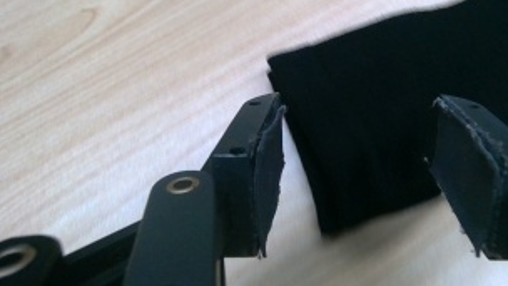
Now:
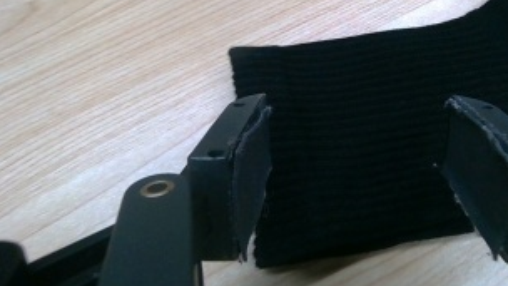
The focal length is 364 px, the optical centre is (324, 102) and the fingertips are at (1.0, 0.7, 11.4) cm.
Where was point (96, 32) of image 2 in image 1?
[71, 74]
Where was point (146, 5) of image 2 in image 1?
[120, 43]
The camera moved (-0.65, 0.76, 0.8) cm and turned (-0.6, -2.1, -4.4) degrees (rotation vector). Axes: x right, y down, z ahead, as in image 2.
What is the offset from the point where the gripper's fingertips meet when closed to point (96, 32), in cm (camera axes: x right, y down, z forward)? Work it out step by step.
Match in image 1: (71, 74)
Lens distortion: small
Corrected for the turn = (71, 74) rotated by (0.6, 2.1, 4.4) degrees = (93, 52)
Disparity in y = 52 - 32 = 20 px
Pixels from centre = 52 - 102 = -50 px
Depth = (focal length * move down - pixels from centre * move ahead) / disparity = (364 * 0.76 - (-50) * 0.8) / 20 = (276.64 - (-40)) / 20 = 316.64 / 20 = 15.8 cm
Right of the camera = (x - centre x) * depth / focal length = (96 - 324) * 15.8 / 364 = -9.9 cm
Down from the camera = (y - centre y) * depth / focal length = (32 - 102) * 15.8 / 364 = -3.0 cm
Offset = (right, down, depth) - fingertips = (-9.9, -3.0, 15.8) - (1.0, 0.7, 11.4) = (-10.9, -3.7, 4.4) cm
Would closing now pinch that exact spot? no
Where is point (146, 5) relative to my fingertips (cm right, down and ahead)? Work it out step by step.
Match in image 1: (120, 43)
Lens distortion: small
Corrected for the turn = (120, 43) rotated by (0.6, 2.1, 4.4) degrees = (142, 26)
Disparity in y = 26 - 5 = 21 px
Pixels from centre = 26 - 102 = -76 px
Depth = (focal length * move down - pixels from centre * move ahead) / disparity = (364 * 0.76 - (-76) * 0.8) / 21 = (276.64 - (-60.8)) / 21 = 337.44 / 21 = 16.1 cm
Right of the camera = (x - centre x) * depth / focal length = (146 - 324) * 16.1 / 364 = -7.9 cm
Down from the camera = (y - centre y) * depth / focal length = (5 - 102) * 16.1 / 364 = -4.3 cm
Offset = (right, down, depth) - fingertips = (-7.9, -4.3, 16.1) - (1.0, 0.7, 11.4) = (-8.9, -5.0, 4.7) cm
Would closing now pinch that exact spot? no
